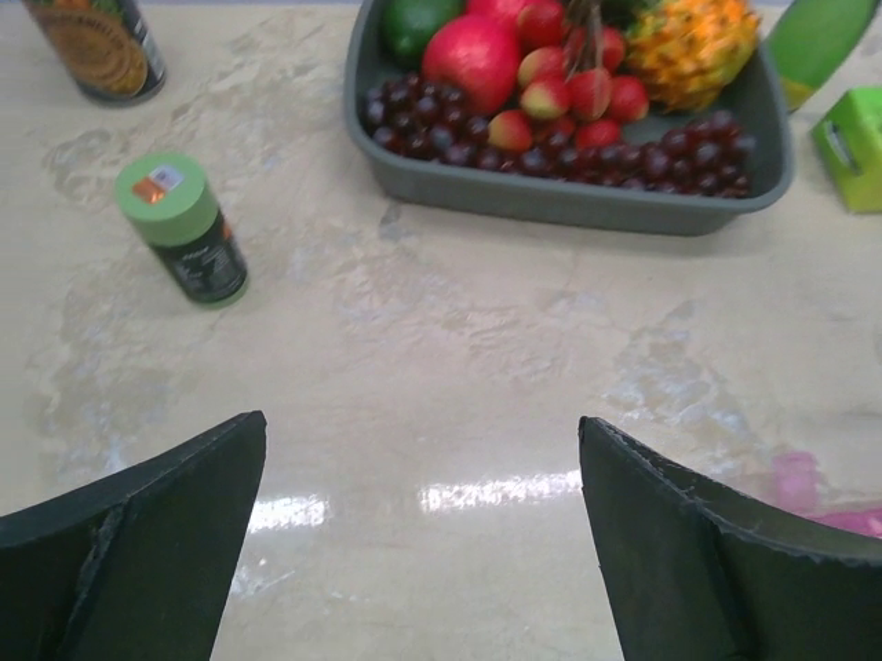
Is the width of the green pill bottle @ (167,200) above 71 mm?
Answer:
No.
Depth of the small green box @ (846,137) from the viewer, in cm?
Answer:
46.9 cm.
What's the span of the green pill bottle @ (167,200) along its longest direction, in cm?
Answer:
10.8 cm.
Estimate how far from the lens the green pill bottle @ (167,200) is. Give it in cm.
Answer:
29.6 cm.
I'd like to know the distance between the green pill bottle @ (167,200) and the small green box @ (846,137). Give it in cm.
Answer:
54.5 cm.
